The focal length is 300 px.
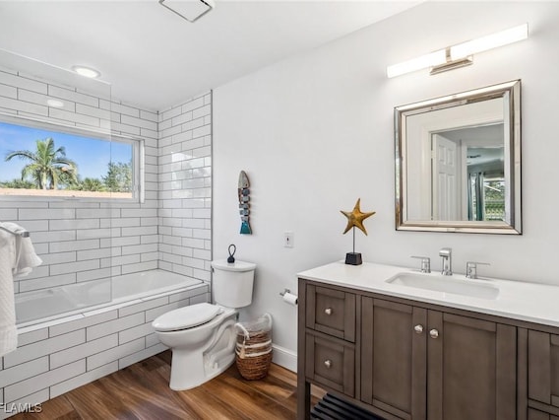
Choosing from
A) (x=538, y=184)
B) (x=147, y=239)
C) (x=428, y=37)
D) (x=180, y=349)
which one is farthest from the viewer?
(x=147, y=239)

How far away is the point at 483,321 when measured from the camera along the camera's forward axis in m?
1.08

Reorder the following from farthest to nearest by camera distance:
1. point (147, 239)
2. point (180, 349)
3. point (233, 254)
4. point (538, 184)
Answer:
point (147, 239), point (233, 254), point (180, 349), point (538, 184)

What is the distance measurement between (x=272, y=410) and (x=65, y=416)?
121 cm

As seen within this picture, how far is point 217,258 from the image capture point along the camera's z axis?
281 cm

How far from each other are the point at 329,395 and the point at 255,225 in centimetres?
131

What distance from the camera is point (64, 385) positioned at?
203 cm

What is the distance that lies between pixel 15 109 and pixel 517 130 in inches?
121

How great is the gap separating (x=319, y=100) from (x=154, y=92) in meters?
1.75

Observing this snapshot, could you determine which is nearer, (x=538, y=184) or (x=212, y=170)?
(x=538, y=184)

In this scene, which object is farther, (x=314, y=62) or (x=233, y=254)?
(x=233, y=254)

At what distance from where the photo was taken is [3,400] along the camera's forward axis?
1.79 metres

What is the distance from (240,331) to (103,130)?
6.73 feet

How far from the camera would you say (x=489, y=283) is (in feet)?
4.49

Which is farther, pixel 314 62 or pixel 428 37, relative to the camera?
pixel 314 62

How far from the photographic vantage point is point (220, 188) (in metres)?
2.80

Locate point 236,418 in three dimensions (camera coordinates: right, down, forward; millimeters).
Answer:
(-243, 1197, 1744)

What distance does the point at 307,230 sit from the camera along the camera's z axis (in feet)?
7.16

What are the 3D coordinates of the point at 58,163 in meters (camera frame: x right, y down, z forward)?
(-1.67, -0.36, 2.35)

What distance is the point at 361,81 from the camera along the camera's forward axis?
192 centimetres

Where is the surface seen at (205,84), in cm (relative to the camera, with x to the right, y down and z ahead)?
(-67, -114, 277)

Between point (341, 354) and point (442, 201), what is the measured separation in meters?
0.97

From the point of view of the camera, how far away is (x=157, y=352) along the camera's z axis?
2556 millimetres
